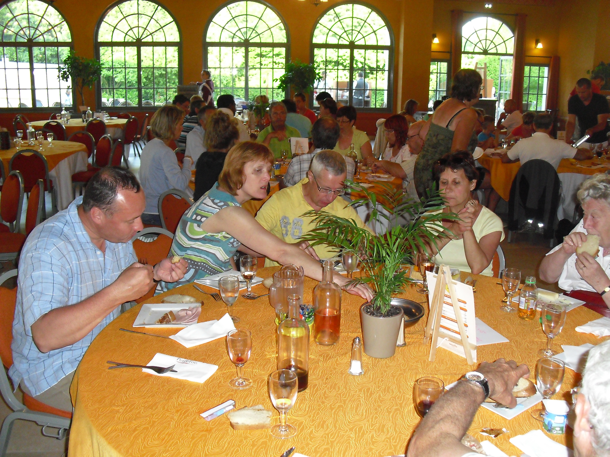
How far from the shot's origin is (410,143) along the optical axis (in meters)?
5.83

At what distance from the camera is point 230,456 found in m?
1.18

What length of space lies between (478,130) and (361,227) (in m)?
2.43

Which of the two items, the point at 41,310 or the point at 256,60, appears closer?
the point at 41,310

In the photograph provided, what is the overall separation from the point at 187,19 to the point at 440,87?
25.6 ft

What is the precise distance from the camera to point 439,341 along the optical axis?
178cm

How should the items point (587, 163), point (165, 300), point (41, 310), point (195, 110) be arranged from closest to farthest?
point (41, 310)
point (165, 300)
point (587, 163)
point (195, 110)

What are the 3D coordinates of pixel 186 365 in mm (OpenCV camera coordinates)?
(-373, 434, 1592)

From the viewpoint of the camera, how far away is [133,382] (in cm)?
149

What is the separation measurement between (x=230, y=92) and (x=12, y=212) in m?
11.8

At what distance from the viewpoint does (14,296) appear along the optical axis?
6.31 ft

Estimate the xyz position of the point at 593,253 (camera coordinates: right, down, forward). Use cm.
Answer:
(132, 11, 230)

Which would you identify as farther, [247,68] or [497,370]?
[247,68]

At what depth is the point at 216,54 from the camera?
14891mm

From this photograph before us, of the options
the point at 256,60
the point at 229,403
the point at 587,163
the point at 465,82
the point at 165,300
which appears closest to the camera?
the point at 229,403

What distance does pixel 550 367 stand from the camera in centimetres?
140

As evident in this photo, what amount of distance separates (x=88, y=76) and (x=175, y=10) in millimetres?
3171

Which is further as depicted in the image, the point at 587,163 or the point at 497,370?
the point at 587,163

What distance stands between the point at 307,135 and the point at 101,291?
6116 millimetres

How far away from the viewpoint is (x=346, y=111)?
21.0 feet

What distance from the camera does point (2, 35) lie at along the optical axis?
14062 millimetres

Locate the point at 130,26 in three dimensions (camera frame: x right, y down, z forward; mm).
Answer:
(-5009, -5780, 14453)

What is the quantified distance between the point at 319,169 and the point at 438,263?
85cm
